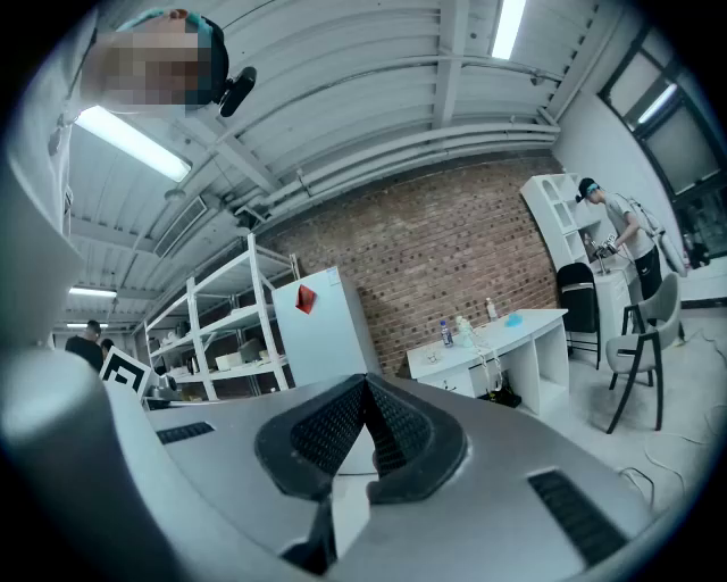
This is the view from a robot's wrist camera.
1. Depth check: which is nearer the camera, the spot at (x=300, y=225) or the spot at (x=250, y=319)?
The spot at (x=250, y=319)
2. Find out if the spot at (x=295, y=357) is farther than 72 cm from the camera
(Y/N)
Y
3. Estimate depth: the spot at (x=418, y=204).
160 cm
